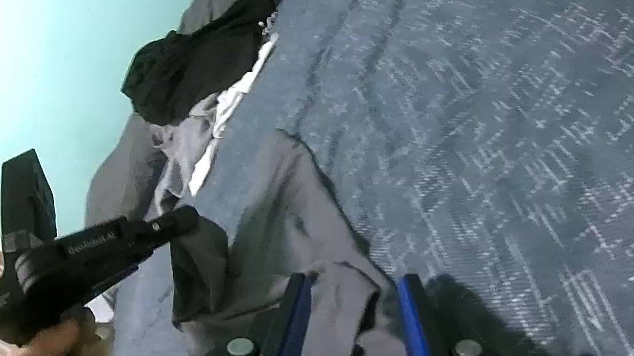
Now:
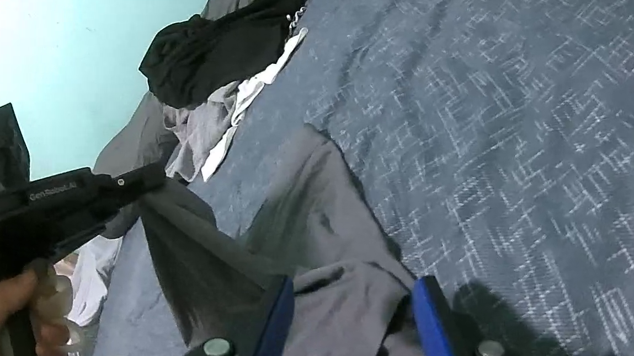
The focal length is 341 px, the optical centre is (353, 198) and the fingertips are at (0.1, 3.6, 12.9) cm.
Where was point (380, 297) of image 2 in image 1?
[350, 295]
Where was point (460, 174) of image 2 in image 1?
[420, 164]
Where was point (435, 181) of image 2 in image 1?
[397, 174]
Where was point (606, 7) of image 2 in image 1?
out of view
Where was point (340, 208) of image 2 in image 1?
[313, 209]
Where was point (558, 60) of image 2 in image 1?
[513, 35]
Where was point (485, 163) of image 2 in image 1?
[445, 150]
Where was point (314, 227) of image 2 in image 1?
[290, 231]
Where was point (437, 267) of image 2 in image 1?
[403, 260]
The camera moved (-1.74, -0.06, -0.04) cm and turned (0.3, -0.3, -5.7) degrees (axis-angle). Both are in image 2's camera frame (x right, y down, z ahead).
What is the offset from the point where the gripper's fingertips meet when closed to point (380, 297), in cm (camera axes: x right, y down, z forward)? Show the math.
Match in image 1: (350, 295)
Lens distortion: small
Corrected for the turn = (350, 295) rotated by (-0.3, 0.3, 5.7) degrees = (342, 296)
Disparity in x = 342 - 380 = -38 px
Pixels from centre = 342 - 353 = -11 px
Depth = (focal length * move right - pixels from centre * move ahead) / disparity = (341 * (-1.74) - (-11) * (-0.04)) / (-38) = (-593.34 - 0.44) / (-38) = -593.78 / (-38) = 15.6 cm
Right of the camera ~ 1.2 cm
Down from the camera ~ 4.7 cm
From the fingertips = (right, down, depth) - fingertips = (1.2, 4.7, 15.6) - (0.1, 3.6, 12.9) = (1.1, 1.1, 2.7) cm
If I closed now, would that point be between the fingertips? no
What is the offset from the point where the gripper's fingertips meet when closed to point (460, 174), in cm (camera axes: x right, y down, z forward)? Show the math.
Match in image 1: (420, 164)
Lens distortion: too large to triangulate
Estimated depth ~ 15.9 cm
Right of the camera ~ 5.2 cm
Down from the camera ~ -1.2 cm
From the fingertips = (right, down, depth) - fingertips = (5.2, -1.2, 15.9) - (0.1, 3.6, 12.9) = (5.1, -4.8, 3.0) cm
If I closed now, would that point be between the fingertips? no
